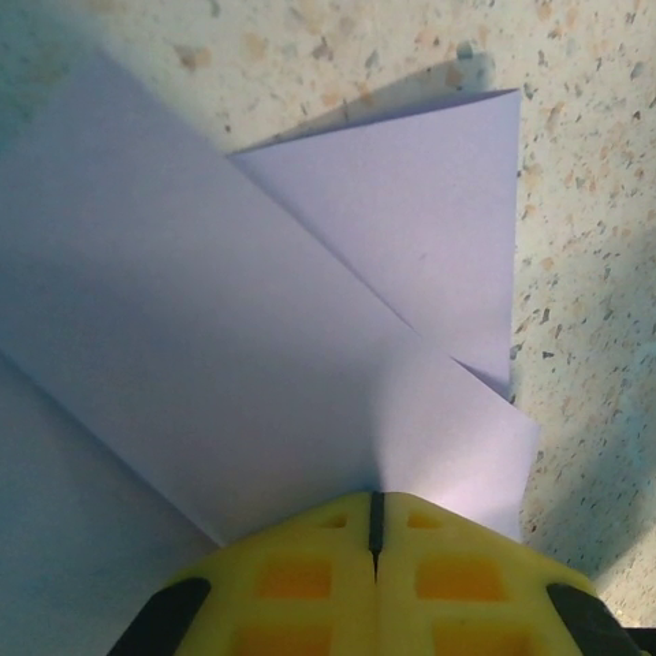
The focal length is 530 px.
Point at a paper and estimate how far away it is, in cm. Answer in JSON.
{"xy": [115, 256], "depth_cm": 5.4}
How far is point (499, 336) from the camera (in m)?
0.10
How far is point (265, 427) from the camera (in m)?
0.07
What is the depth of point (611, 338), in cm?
12.4
